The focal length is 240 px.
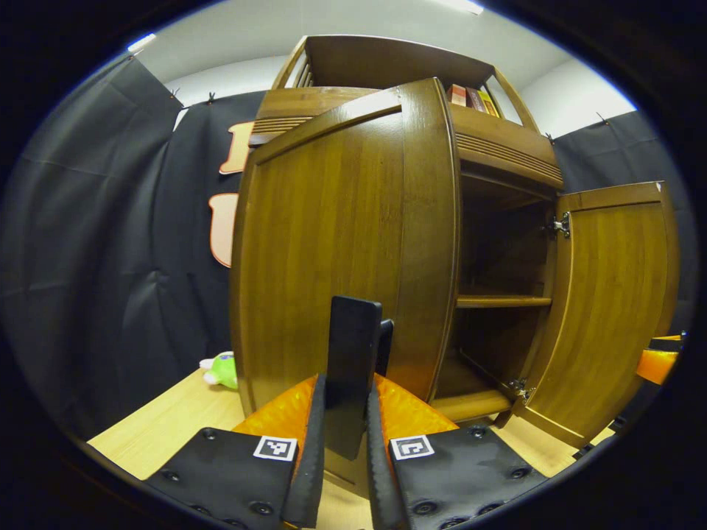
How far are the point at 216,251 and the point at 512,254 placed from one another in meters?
0.958

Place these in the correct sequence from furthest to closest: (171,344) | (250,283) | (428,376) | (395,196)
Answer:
(171,344) → (250,283) → (395,196) → (428,376)

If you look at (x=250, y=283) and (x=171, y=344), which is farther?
(x=171, y=344)

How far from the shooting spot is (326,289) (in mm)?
202

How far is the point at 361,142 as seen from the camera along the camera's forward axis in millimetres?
184

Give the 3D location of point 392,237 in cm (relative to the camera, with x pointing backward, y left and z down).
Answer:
(-16.7, -2.9, -2.3)

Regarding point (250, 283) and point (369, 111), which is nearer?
point (369, 111)

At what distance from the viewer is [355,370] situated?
4.52 inches

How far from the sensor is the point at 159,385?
0.565 meters

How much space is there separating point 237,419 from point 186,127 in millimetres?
1324

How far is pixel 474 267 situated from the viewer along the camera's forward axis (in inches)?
25.97

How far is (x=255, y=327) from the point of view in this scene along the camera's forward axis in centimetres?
27.9

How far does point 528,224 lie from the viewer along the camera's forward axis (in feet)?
1.361

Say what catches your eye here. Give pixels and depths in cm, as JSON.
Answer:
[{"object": "green plush toy", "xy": [222, 368], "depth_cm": 50.7}]

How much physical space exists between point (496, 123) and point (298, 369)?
0.542 m

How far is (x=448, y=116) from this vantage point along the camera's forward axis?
13.1 cm

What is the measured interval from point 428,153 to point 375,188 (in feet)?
0.175

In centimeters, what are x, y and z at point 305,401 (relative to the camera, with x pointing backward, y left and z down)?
(-10.2, 2.4, 8.1)
